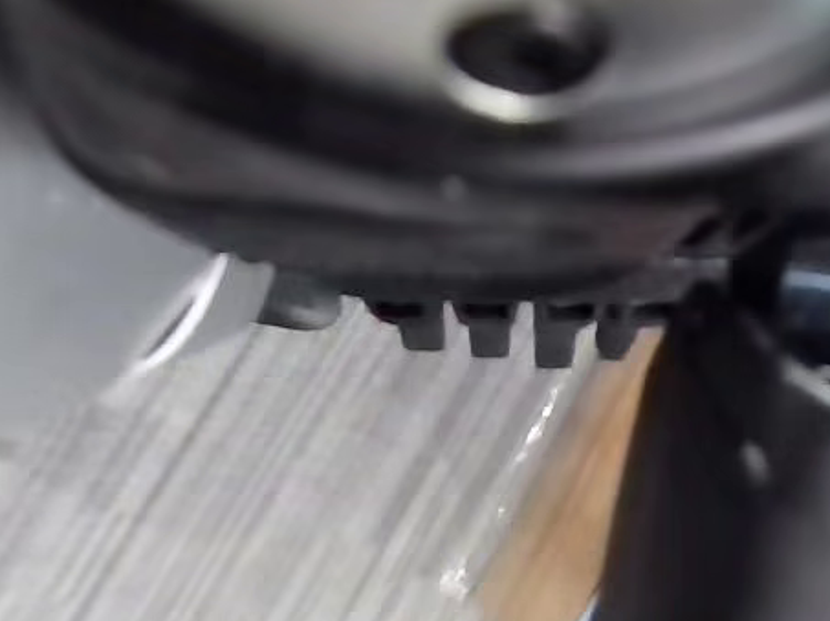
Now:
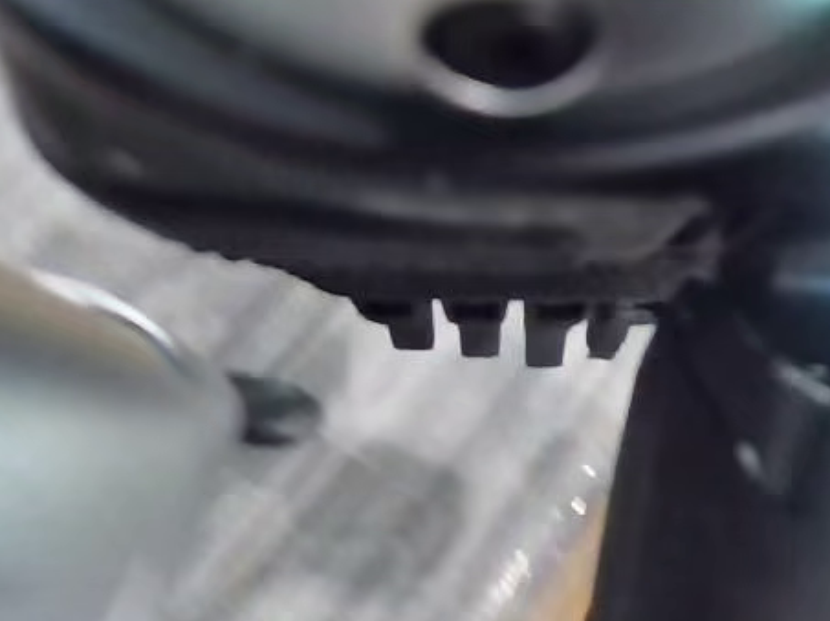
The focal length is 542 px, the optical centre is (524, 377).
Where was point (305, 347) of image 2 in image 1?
hidden
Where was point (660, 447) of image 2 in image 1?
on the gripper
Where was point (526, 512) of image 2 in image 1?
hidden
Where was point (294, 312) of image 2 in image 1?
hidden
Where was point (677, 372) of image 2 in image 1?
on the gripper
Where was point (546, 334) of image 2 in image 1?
on the gripper
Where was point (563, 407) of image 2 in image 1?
hidden
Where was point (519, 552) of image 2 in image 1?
hidden
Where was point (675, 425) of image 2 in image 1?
on the gripper
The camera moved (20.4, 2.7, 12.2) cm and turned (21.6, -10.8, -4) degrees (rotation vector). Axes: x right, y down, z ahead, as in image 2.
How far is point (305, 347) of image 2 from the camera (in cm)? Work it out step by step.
Same point in image 1: hidden, so can't triangulate
Depth by eye: about 55.3 cm
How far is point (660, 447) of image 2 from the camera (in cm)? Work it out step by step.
Same point in image 1: it moves with the camera, so can't triangulate
Depth by eye: about 5.7 cm
